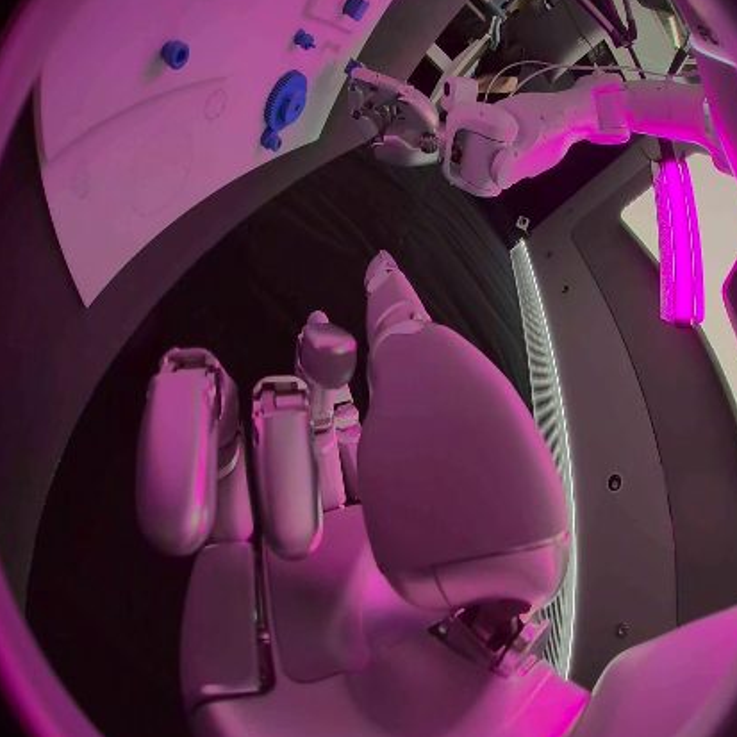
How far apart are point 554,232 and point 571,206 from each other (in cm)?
42.5

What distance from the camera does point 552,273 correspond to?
6.404 feet

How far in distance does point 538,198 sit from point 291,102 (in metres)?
3.467

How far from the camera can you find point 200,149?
0.483ft

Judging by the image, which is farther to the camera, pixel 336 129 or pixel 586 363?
pixel 586 363

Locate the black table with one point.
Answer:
[232,275]

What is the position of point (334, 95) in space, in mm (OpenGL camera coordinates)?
(-58, 335, -277)

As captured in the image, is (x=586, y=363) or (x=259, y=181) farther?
(x=586, y=363)

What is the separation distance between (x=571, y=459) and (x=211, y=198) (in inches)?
69.57

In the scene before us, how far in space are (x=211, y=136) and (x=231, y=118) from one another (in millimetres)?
24

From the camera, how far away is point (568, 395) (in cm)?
131.0

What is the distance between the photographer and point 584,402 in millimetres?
1180

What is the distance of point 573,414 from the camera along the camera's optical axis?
3.979ft

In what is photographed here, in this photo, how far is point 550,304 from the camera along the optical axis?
1.824m

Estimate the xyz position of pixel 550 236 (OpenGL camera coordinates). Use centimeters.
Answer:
(216.5, 127.0, -219.9)

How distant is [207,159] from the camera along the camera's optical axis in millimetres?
164

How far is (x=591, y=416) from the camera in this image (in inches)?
43.09
